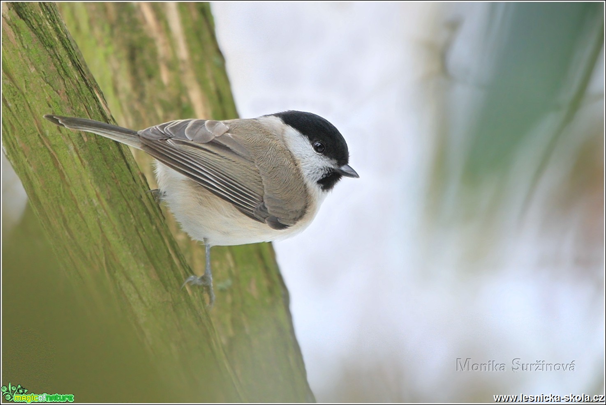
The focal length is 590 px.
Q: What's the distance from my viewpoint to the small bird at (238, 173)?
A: 20.9 cm.
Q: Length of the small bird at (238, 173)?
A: 11.3 cm.
